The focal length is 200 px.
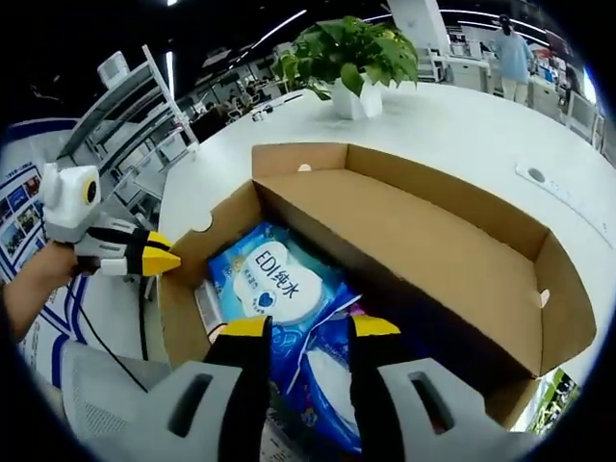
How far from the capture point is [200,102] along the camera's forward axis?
4587 millimetres

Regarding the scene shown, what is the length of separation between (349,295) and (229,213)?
159 mm

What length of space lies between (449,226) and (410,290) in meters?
0.103

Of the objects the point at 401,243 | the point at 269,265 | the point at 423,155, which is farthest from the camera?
the point at 423,155

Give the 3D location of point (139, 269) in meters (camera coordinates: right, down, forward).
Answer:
(-0.176, 0.043, 0.153)

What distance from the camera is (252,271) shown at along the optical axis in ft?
0.664

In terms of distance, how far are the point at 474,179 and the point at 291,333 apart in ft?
1.002

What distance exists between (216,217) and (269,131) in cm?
58.6

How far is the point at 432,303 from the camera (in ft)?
0.257

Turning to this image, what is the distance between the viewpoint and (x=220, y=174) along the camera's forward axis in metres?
0.553

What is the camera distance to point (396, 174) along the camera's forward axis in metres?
0.231

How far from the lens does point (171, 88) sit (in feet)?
12.322

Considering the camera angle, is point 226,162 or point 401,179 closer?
point 401,179

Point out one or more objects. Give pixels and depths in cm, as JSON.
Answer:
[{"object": "wipes pack", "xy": [269, 279], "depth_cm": 18.6}, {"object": "box wall", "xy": [187, 289], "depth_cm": 20.9}]

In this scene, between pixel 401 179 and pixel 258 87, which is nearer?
pixel 401 179

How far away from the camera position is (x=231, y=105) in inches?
175.75

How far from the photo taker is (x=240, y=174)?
0.488 m

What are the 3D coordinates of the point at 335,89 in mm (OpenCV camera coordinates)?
(67, -349, 427)
